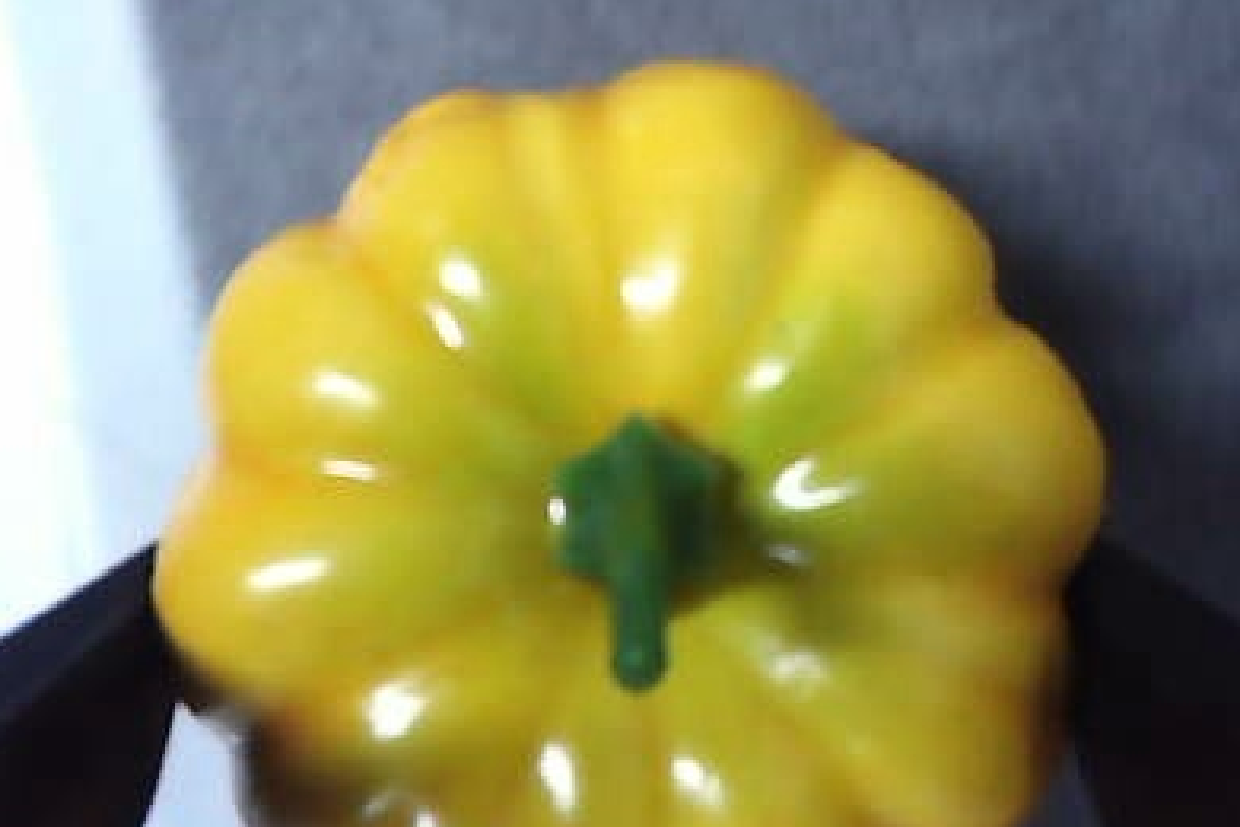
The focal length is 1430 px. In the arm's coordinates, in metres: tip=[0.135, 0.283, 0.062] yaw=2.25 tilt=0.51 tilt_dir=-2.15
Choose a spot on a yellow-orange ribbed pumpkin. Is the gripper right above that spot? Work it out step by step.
Yellow-orange ribbed pumpkin: pixel (624, 535)
Where the gripper would land: (628, 584)
Gap right in the picture ≈ 0.003 m
Gap up in the picture ≈ 0.007 m
Picture right, in the arm's axes = (cos(yaw), sin(yaw)) = (cos(2.25), sin(2.25)) = (-0.628, 0.778)
Picture up, in the arm's axes = (-sin(yaw), cos(yaw)) = (-0.778, -0.628)
Move = gap right × picture right + gap up × picture up = 0.003 × (-0.628, 0.778) + 0.007 × (-0.778, -0.628) = (-0.007, -0.002) m
New position = tip + move = (0.135, 0.283) + (-0.007, -0.002) = (0.128, 0.281) m
Length of the move = √((-0.007)² + (-0.002)²) = 0.007 m
Lined up (within 0.02 m)? 0.007 < 0.02, so yes
